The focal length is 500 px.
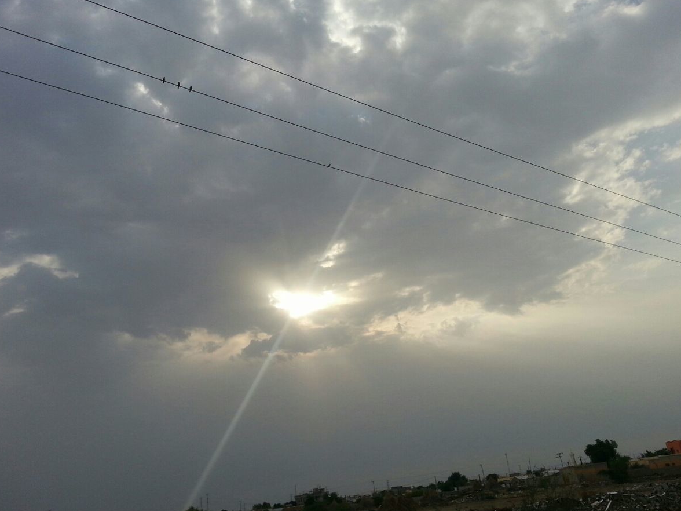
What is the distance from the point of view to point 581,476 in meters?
73.9

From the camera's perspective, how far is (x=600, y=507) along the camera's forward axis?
28.2 m

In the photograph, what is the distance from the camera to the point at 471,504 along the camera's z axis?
6570cm

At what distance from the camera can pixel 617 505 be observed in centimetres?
2736

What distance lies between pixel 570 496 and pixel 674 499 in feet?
19.2

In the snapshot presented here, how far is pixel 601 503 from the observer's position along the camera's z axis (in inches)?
1143

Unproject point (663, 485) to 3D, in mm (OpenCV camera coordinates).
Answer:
(26766, 19057, 40767)

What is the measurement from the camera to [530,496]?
2633 centimetres

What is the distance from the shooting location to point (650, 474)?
7413cm

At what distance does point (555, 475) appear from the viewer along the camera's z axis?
97.9 feet

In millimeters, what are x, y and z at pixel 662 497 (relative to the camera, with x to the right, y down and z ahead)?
(18523, 13935, 28313)

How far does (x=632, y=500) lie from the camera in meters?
28.1

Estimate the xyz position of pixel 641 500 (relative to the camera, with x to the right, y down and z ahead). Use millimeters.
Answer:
(17371, 14107, 28403)
